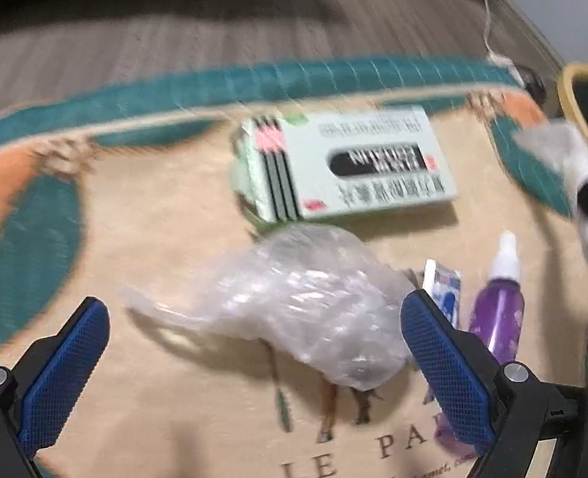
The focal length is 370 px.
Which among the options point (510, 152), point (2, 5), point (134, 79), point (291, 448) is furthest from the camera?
point (2, 5)

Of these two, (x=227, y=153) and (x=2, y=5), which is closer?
(x=227, y=153)

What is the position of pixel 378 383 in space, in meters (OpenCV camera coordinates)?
(0.038, 0.065, 0.152)

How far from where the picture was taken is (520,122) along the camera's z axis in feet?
0.868

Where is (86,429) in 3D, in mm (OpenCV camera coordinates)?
(-100, 101, 145)

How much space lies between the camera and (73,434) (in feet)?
0.465

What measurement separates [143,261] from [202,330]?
5.2 centimetres

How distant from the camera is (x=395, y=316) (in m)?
0.150

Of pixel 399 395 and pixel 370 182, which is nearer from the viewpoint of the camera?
pixel 399 395

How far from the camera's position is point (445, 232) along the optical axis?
0.729 feet

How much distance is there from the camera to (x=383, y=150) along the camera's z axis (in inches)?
8.50

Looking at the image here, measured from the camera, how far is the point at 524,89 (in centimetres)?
29.4

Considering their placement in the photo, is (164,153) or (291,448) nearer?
(291,448)

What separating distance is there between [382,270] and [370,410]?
0.076 m

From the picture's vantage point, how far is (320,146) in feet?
0.690

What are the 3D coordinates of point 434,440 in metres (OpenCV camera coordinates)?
(0.078, 0.111, 0.167)

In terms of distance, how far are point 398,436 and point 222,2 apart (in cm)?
85.1

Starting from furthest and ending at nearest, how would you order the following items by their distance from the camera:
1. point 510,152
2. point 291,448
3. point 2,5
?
1. point 2,5
2. point 510,152
3. point 291,448

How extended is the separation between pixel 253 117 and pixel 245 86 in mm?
28

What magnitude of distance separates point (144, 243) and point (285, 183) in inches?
3.39

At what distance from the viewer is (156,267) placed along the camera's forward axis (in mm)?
189

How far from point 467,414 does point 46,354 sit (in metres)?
0.102

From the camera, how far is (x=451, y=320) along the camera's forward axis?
187 mm
